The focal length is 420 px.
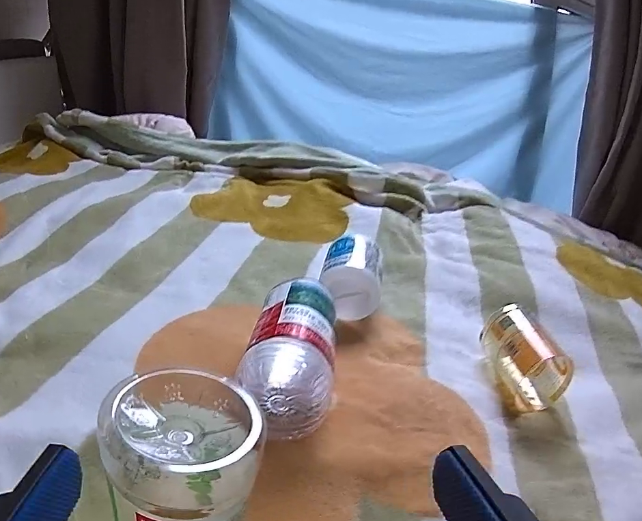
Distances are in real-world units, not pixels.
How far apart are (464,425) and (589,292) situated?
32.6 centimetres

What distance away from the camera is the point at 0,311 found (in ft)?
1.056

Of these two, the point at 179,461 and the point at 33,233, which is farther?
the point at 33,233

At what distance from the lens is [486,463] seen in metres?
0.242

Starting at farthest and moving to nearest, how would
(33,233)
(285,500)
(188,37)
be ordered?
1. (188,37)
2. (33,233)
3. (285,500)

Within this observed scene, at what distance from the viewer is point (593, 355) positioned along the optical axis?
0.378 meters

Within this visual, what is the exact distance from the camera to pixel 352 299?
38.4 cm

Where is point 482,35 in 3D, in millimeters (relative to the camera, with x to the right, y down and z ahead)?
(464, -638, 989)

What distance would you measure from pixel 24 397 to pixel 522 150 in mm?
1247

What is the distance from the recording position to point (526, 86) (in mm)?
1020

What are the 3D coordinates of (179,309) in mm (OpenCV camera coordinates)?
(-132, 45, 376)

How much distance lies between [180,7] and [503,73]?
0.860m

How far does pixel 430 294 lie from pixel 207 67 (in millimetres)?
920

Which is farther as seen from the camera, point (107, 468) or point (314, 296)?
point (314, 296)

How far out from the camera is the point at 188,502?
11.6cm

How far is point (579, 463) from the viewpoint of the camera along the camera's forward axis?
0.245 metres

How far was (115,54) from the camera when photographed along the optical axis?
3.217 ft

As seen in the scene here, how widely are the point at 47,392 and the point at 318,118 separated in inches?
42.10

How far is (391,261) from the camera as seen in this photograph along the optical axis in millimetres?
519

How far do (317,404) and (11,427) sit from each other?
0.207 meters

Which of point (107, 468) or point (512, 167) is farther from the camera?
point (512, 167)

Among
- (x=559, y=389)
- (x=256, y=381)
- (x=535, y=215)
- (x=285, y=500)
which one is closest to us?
(x=285, y=500)

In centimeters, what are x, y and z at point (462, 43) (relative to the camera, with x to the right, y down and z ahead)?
(40.8, -61.2, 101.1)
